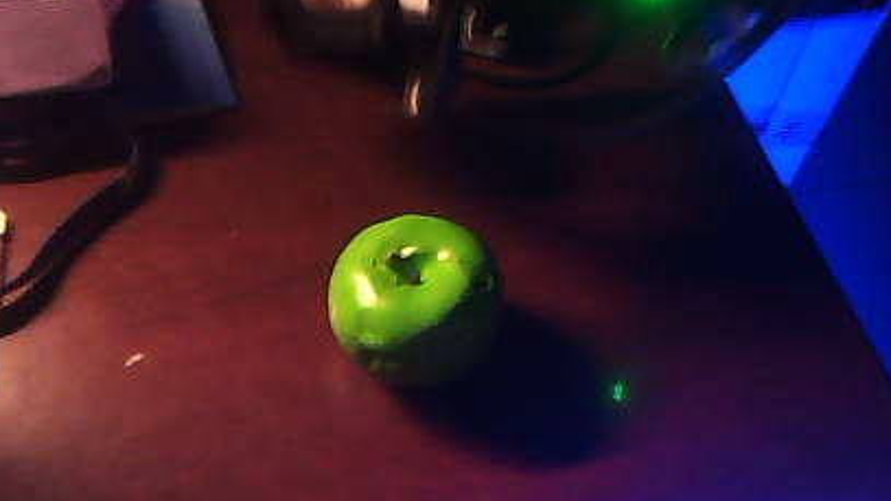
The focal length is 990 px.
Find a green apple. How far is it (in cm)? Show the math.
Location: (414, 281)
Endpoints: (329, 300), (500, 300)
Size in pixels = 500 - 329 = 171 px
Actual size ≈ 7.8 cm
Depth = focal length × actual size / size in pixels = 990 × 7.8 / 171 = 45.2 cm
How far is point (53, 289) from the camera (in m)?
0.490
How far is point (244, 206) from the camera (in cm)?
54.0
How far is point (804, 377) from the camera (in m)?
0.537
